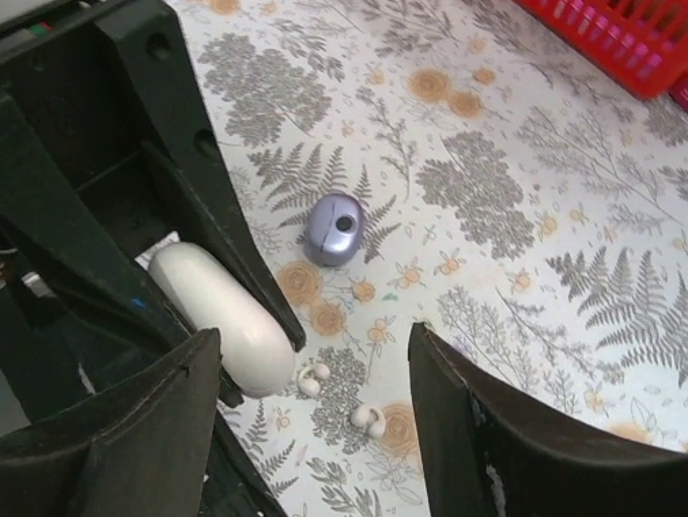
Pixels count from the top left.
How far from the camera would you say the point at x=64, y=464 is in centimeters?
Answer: 5.8 cm
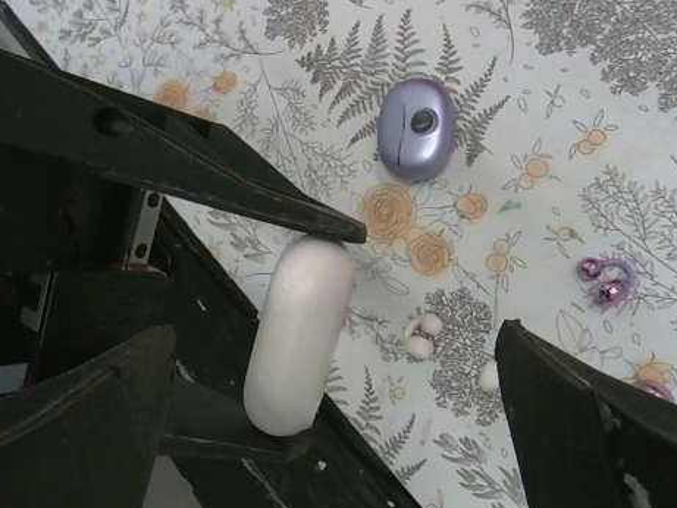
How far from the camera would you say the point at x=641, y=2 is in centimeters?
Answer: 33.1 cm
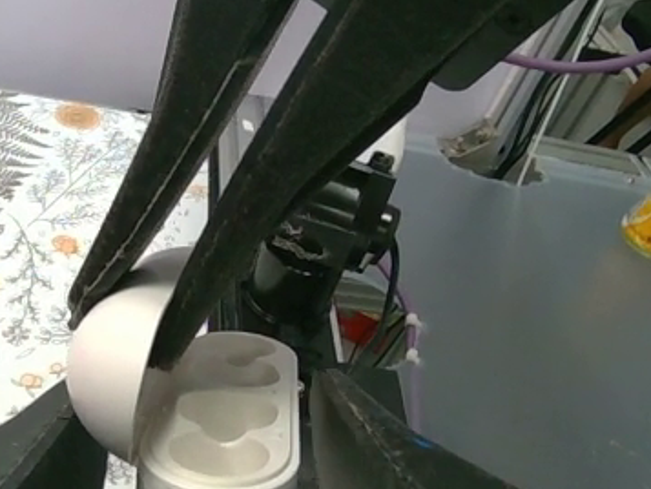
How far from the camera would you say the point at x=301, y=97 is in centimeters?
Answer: 9.6 cm
